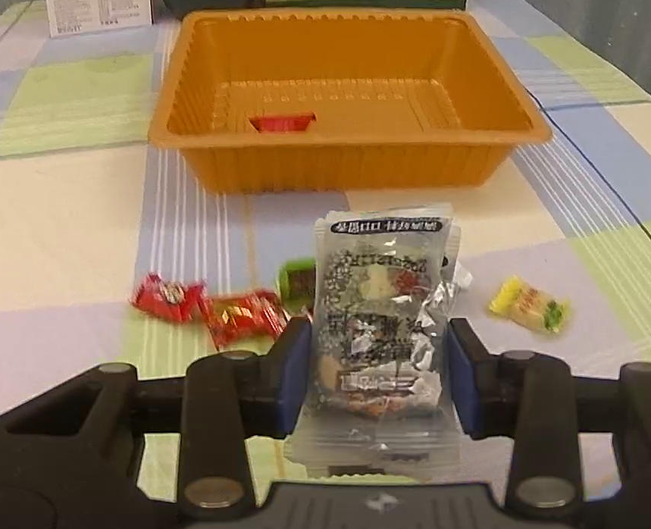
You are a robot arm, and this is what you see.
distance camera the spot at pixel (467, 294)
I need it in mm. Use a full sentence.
The distance between the lens and the spot at pixel (467, 294) is 341 millimeters.
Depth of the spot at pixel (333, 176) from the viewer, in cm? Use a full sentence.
The depth of the spot at pixel (333, 176) is 39.5 centimeters.
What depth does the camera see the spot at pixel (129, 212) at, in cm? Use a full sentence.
Looking through the camera, the spot at pixel (129, 212) is about 38.8 centimeters away.
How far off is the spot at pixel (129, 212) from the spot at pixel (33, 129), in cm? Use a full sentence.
distance from the spot at pixel (33, 129) to the spot at pixel (129, 212) is roughly 16.6 centimeters
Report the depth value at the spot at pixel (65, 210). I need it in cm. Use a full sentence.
The range from the camera to the spot at pixel (65, 210) is 38.5 centimeters.
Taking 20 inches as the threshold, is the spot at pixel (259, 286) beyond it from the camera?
no
